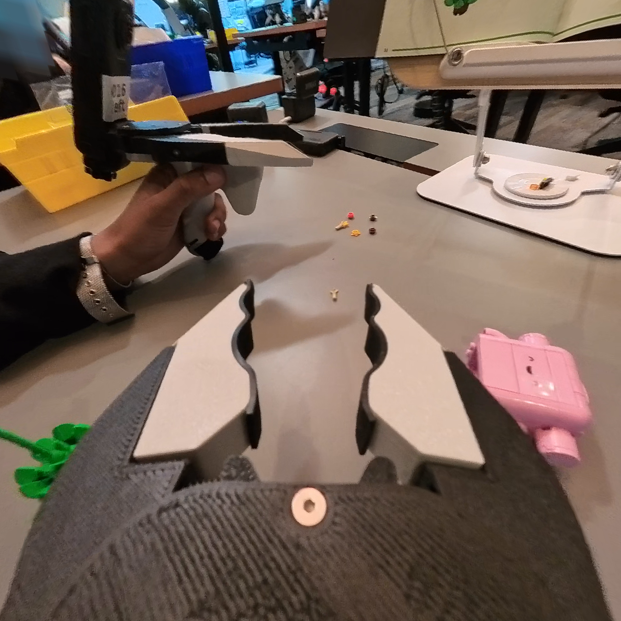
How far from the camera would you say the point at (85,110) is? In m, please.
around 0.215m
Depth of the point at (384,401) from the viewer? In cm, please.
around 7.4cm
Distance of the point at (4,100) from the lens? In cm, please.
around 62.4cm
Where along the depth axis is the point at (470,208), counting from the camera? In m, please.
around 0.327m
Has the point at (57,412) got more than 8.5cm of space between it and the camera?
yes
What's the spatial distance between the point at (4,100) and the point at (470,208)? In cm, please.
around 96.9cm
